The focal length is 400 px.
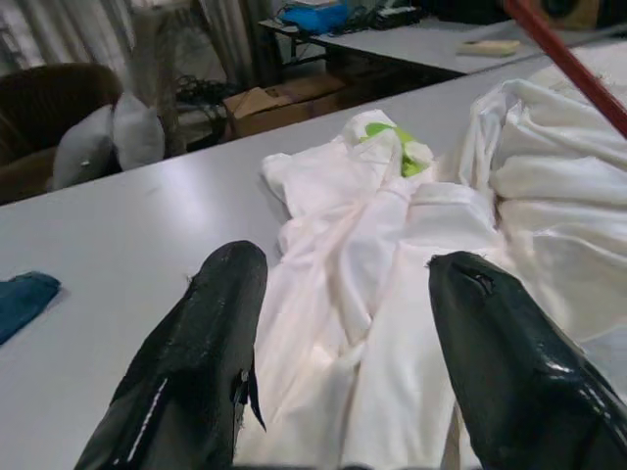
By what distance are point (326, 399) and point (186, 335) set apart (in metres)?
0.163

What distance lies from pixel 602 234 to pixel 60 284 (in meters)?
0.421

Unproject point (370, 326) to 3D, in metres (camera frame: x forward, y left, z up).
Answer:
(0.228, -0.032, -0.050)

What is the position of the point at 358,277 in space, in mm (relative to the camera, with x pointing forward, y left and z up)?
(248, -27, -24)

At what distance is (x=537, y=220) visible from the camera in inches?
8.64

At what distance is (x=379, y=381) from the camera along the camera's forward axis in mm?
207

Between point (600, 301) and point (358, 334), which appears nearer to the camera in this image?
point (600, 301)

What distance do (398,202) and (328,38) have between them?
112.2 centimetres

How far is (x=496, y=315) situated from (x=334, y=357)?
0.166 metres

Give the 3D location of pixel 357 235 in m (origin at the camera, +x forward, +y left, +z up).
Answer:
(0.258, -0.028, 0.003)

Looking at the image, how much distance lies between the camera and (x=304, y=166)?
47.8 cm

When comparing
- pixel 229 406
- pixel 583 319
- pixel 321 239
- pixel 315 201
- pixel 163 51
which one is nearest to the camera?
pixel 229 406

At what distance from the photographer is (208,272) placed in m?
0.083

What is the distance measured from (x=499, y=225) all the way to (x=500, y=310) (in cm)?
19.4

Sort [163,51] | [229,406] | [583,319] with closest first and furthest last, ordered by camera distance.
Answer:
[229,406]
[583,319]
[163,51]

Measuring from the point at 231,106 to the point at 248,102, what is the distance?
0.062m

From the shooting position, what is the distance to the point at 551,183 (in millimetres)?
241

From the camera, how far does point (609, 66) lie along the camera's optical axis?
0.353m

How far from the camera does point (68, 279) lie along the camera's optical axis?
1.295 feet

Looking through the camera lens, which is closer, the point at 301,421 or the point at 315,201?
the point at 301,421

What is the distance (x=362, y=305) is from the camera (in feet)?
0.783

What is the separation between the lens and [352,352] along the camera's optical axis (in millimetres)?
222

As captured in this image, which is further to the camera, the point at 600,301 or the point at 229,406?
the point at 600,301
